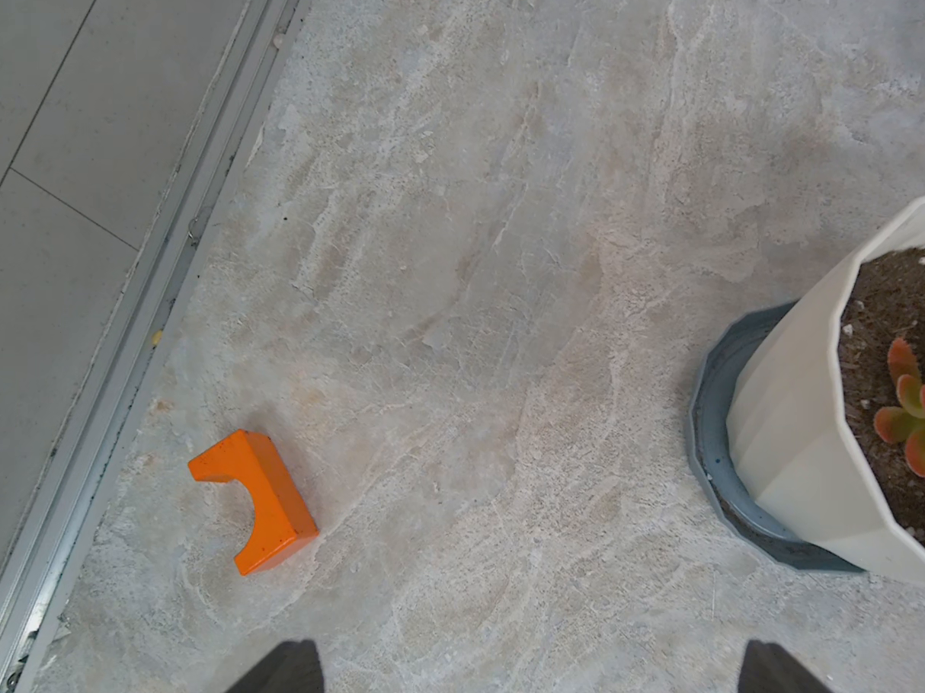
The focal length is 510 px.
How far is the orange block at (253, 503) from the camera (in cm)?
24.5
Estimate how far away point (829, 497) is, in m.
0.178
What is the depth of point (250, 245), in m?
0.306
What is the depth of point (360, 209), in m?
0.311
